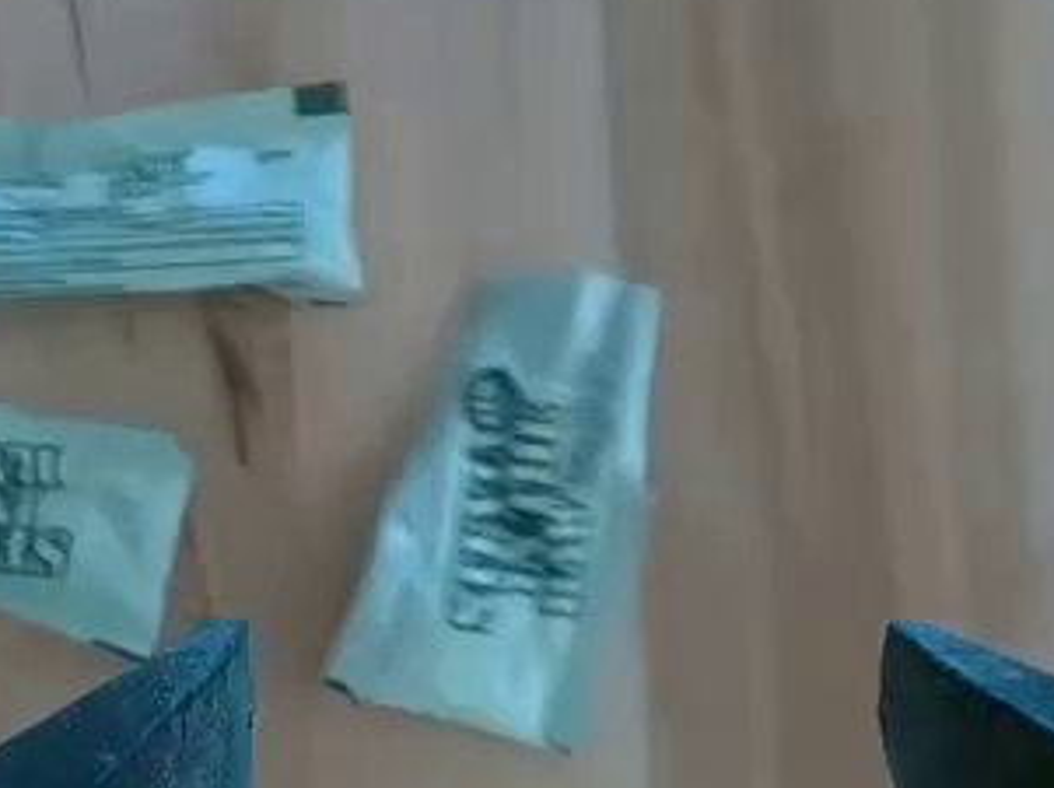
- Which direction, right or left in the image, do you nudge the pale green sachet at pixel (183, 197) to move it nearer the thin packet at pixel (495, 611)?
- right
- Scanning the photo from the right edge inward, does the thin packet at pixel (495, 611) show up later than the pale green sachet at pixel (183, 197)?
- no
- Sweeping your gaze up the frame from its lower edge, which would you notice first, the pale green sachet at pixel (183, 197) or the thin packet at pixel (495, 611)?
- the thin packet
